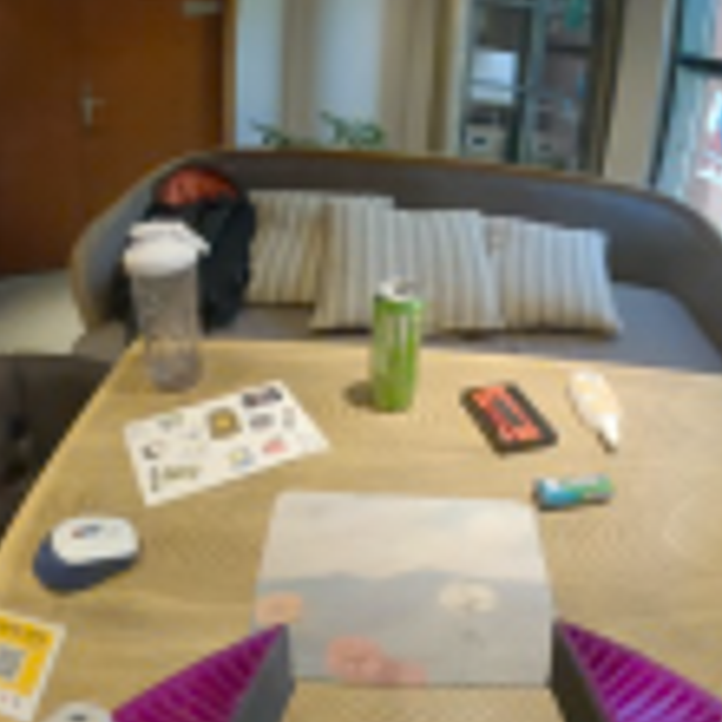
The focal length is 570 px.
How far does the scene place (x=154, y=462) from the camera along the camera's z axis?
0.614 m

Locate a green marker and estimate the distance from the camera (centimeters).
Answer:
[574,488], 55.8 centimeters

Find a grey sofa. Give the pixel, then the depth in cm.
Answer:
[443,187], 167.5 cm

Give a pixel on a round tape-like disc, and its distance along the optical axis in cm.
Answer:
[88, 548], 46.3 cm

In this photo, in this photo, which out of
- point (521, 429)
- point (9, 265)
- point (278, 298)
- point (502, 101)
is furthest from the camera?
point (9, 265)

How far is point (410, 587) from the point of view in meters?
0.472

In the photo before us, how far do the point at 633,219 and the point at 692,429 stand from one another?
111.7cm

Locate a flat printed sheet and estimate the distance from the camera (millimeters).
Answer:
[226, 436], 654 millimeters

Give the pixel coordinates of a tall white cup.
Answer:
[160,298]

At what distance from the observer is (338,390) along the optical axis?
29.31 inches

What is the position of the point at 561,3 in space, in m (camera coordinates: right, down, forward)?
(0.945, -1.827, 2.335)

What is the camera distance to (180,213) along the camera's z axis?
5.271 feet

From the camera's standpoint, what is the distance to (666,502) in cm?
56.3

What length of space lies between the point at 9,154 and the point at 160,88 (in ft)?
3.514

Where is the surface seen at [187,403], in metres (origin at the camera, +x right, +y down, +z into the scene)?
(-0.223, 0.051, 0.710)

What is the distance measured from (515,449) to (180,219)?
1265 millimetres

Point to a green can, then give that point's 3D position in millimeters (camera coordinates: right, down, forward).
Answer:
(397, 344), at (41, -20, 663)

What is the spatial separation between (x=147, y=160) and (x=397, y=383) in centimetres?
290.3

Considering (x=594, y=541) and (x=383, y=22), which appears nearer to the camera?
(x=594, y=541)

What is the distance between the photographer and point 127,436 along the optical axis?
2.142 feet

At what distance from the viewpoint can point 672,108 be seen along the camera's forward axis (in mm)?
2105

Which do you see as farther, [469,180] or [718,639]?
[469,180]

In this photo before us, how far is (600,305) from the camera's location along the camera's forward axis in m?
1.379
